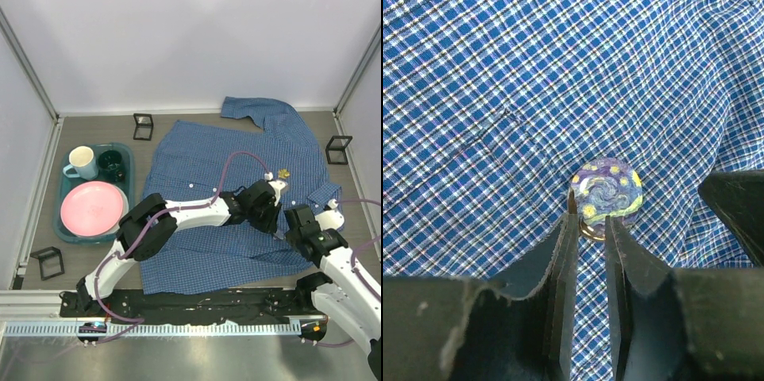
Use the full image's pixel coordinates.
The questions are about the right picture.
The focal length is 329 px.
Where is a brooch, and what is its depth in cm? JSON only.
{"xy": [607, 196], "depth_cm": 16.1}
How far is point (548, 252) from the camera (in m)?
0.096
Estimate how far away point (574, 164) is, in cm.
15.7
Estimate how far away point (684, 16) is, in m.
0.174
